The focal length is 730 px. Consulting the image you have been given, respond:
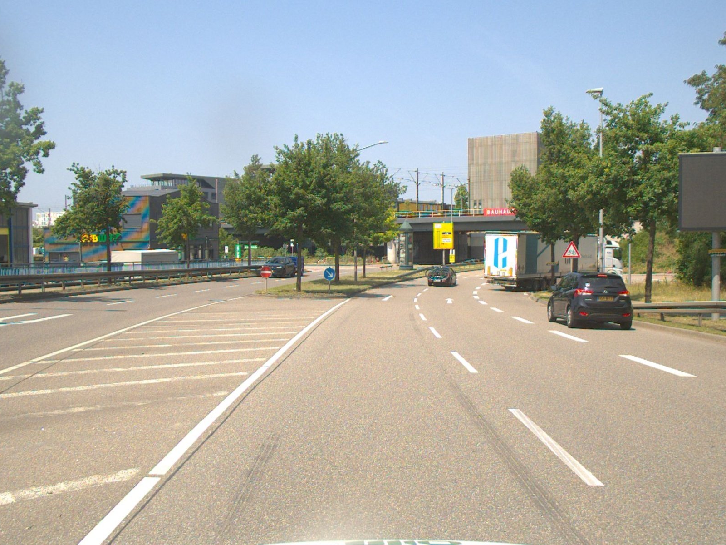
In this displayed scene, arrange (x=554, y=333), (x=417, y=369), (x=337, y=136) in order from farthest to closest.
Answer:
(x=337, y=136), (x=554, y=333), (x=417, y=369)

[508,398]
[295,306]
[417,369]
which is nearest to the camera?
[508,398]

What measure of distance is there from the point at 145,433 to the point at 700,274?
4731 centimetres

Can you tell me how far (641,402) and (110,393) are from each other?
6410mm

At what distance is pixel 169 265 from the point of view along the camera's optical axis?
54099mm

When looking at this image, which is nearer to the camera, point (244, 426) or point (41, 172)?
point (244, 426)

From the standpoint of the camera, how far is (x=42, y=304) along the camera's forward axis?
26.1 metres

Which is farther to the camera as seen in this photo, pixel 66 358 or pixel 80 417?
pixel 66 358

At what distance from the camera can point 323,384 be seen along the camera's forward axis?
9.80m

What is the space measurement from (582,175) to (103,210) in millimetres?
23545

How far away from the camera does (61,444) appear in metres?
6.31

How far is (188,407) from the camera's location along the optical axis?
8.02 metres

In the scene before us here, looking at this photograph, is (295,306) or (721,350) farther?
(295,306)

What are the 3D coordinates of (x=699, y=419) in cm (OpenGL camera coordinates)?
(362, -151, -789)

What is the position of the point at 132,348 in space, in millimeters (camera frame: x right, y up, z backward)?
(-4226, -1329, -13436)

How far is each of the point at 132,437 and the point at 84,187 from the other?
34690 millimetres

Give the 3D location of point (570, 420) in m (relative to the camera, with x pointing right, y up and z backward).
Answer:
(2.18, -1.48, -7.73)

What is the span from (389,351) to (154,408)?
673 cm

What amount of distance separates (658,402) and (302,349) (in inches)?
272

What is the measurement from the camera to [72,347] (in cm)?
1352

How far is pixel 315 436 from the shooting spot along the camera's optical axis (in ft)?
22.4

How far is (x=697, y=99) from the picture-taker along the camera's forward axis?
43204 millimetres

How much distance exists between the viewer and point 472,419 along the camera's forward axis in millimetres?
7598
